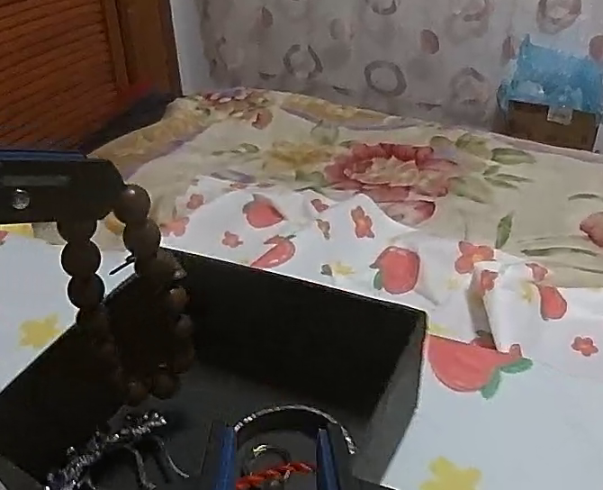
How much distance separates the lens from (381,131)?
128.9 centimetres

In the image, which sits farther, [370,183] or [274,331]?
[370,183]

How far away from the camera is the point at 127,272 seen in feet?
1.14

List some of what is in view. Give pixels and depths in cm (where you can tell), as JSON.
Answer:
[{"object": "black jewelry box", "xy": [325, 329], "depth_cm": 22.5}, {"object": "red cord", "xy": [275, 473]}, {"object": "bracelet", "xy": [145, 311]}]

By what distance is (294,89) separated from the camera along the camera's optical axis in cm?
218.9

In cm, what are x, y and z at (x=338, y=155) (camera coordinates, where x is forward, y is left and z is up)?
(119.9, -8.2, 19.6)

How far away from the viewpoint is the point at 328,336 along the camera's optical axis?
22.6cm

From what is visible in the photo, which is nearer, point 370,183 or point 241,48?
point 370,183

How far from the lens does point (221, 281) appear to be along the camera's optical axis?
24.3cm

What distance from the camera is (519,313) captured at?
619mm

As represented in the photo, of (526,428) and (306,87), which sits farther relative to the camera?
(306,87)

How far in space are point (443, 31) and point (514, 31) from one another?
10.11 inches

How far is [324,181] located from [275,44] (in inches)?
48.61

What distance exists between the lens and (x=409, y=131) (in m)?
1.27

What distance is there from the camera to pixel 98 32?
1178 millimetres

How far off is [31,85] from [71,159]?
1.05 metres

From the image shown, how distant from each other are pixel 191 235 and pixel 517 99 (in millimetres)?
1324

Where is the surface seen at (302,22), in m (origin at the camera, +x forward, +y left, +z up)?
(2.029, -0.012, 0.861)
